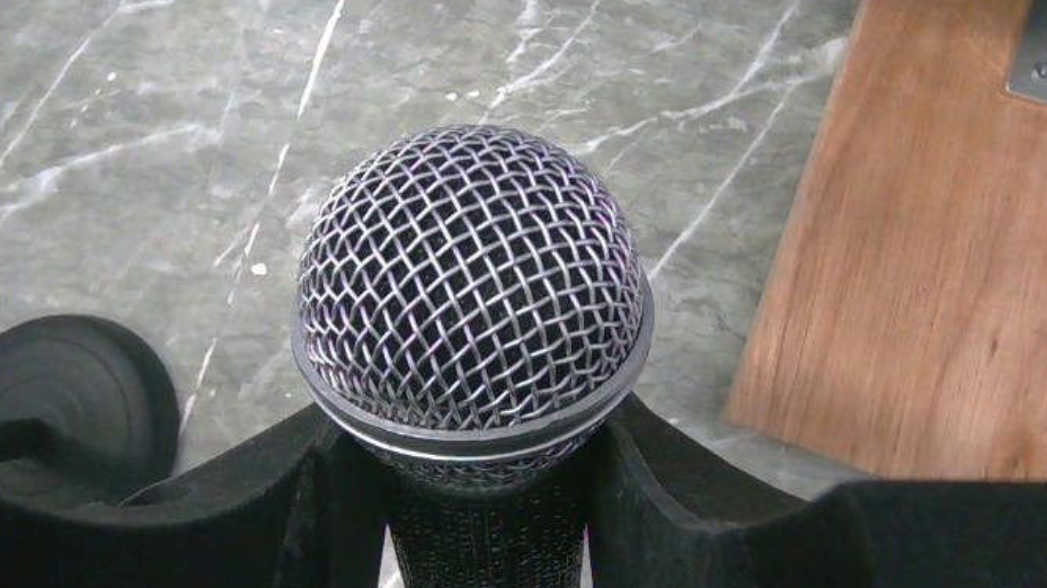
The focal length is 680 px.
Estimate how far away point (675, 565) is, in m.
0.062
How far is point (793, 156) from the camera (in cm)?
30.4
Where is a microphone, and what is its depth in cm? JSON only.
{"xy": [476, 308], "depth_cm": 8.0}
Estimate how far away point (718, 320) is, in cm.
29.9
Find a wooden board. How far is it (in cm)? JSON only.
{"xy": [958, 352], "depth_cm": 27.6}
